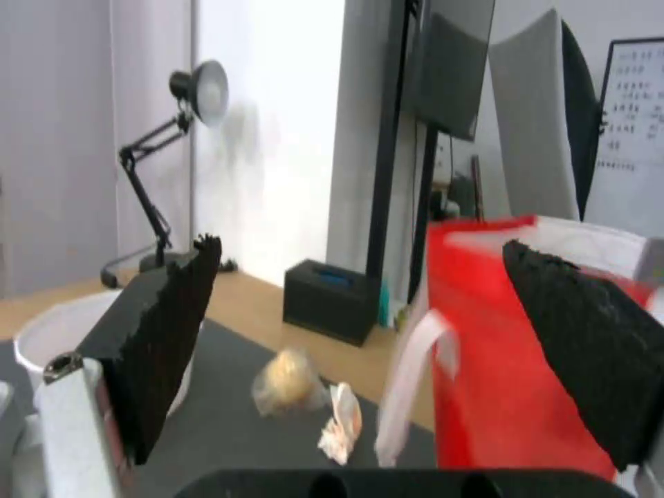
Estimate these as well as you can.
Question: Estimate depth: the surface at (87, 182). Use m. Round it.
Answer: 1.2

Question: I want to know how far the surface at (528, 91) is from the camera. Use m. Round it.
Answer: 1.4

Question: What's the distance from my viewpoint to the surface at (94, 256)? Use m. Round it.
Answer: 1.3

Question: The surface at (11, 285) — depth? Use m. Round it.
Answer: 1.0

Question: What's the camera depth reading for the surface at (422, 192)? Use m. Round it.
Answer: 1.5

Question: the depth at the surface at (11, 363)? Use m. Round it.
Answer: 0.6

Question: What's the distance to the surface at (366, 311) from the camera position? Use m. Round it.
Answer: 0.8

